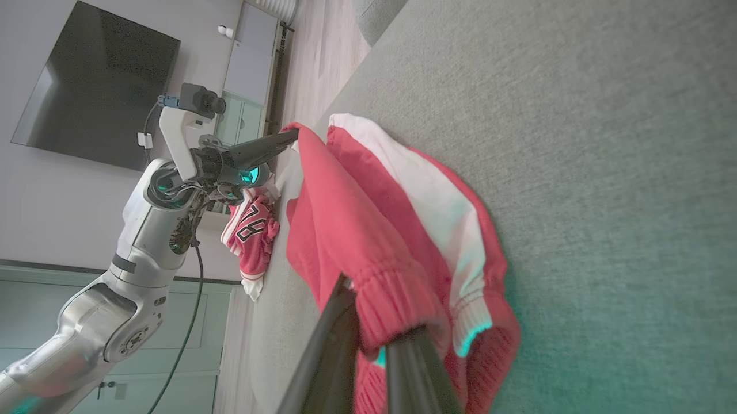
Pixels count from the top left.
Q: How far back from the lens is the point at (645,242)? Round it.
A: 9 centimetres
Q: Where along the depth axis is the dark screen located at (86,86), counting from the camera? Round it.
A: 191 centimetres
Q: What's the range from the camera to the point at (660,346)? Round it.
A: 9 centimetres
